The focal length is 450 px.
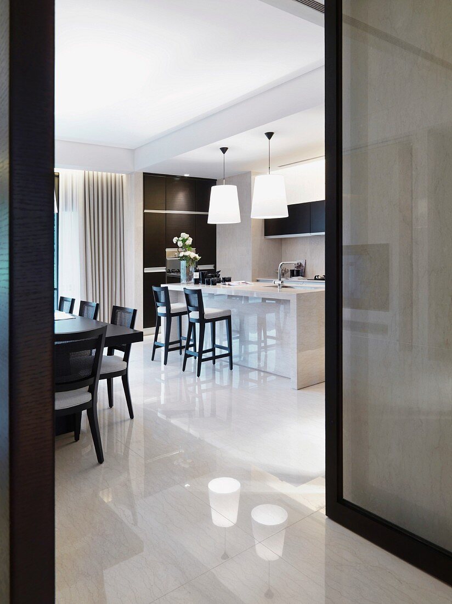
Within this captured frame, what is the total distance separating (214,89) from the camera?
4.52 metres

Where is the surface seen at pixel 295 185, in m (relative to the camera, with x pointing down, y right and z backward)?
(-1.85, 1.11, -7.11)

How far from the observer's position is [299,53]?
12.3ft

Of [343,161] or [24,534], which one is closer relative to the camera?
[24,534]

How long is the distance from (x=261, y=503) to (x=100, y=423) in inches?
63.2

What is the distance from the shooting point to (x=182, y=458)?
2.76 m

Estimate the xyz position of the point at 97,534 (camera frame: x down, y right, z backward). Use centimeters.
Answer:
(104, -58, -201)

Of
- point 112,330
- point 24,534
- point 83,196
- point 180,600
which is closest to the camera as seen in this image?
point 24,534

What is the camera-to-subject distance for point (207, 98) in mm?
4777

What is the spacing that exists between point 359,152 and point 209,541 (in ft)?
5.99

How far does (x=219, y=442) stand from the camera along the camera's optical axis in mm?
3010

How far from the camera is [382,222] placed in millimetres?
1914

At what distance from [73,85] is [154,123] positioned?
54.5 inches

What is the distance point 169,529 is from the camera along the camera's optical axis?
2.04 metres

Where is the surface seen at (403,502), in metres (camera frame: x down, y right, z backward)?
(0.84, 0.75, -1.88)

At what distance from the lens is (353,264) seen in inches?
79.5

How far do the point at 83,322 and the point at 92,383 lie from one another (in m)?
0.93

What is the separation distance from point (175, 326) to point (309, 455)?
3673 mm

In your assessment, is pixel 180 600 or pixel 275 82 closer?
pixel 180 600

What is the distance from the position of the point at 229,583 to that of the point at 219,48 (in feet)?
12.0

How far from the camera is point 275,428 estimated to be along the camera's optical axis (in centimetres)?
326

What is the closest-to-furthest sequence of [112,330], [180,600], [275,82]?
[180,600], [112,330], [275,82]

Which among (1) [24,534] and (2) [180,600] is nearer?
(1) [24,534]
